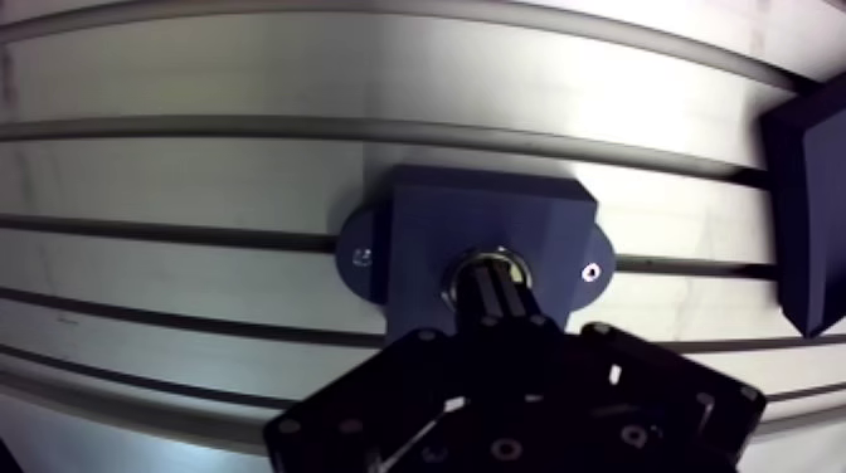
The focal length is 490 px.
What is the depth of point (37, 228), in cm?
20.4
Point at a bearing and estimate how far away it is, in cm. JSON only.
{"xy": [463, 267], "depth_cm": 17.6}
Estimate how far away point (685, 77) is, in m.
0.17
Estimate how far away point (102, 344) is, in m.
0.23
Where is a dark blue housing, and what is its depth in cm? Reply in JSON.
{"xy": [422, 233], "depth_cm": 17.3}
